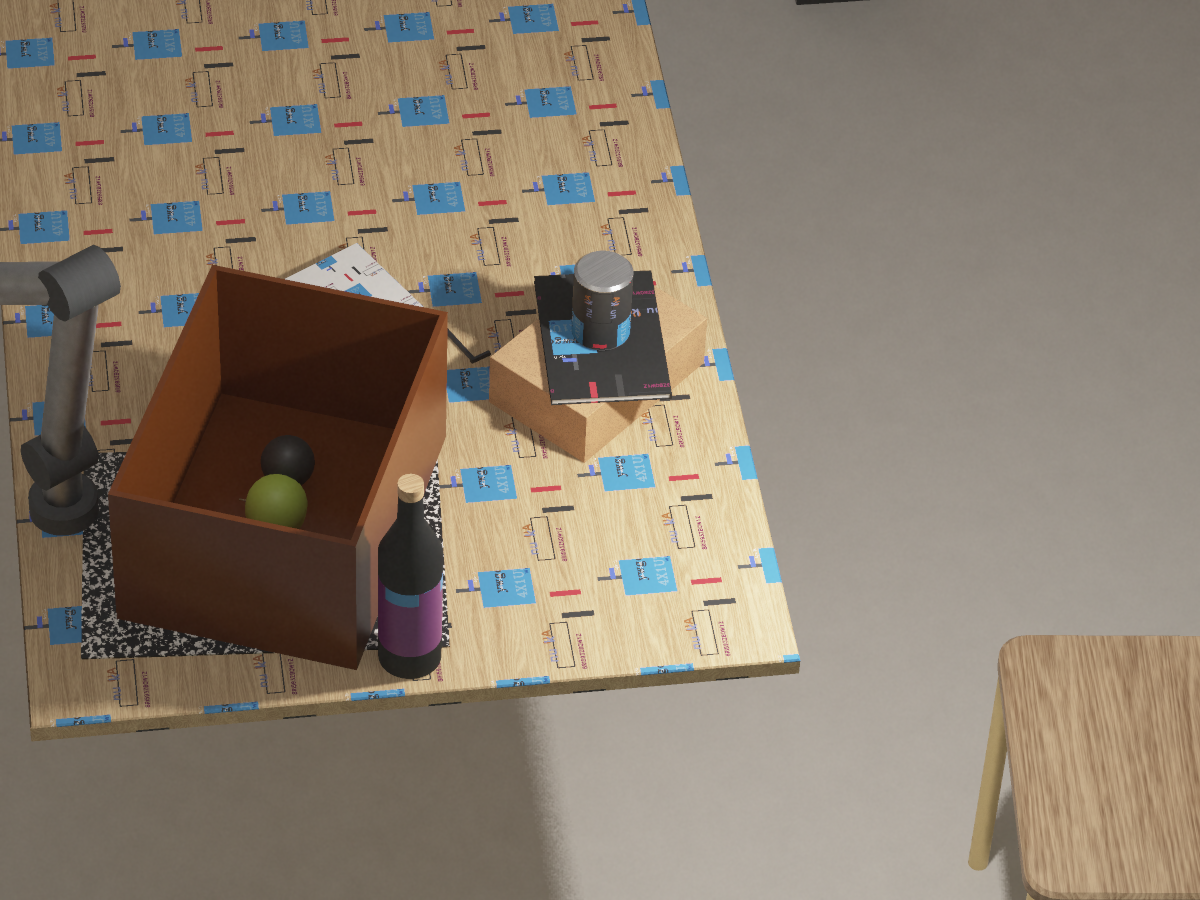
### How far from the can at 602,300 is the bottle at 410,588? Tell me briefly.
The bottle at 410,588 and the can at 602,300 are 1.7 feet apart.

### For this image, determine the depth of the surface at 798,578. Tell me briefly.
Seen from the camera, the surface at 798,578 lies at a depth of 20.5 feet.

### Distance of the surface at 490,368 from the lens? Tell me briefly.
The depth of the surface at 490,368 is 17.3 feet.

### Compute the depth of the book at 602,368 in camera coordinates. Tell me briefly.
The book at 602,368 is at a depth of 17.1 feet.

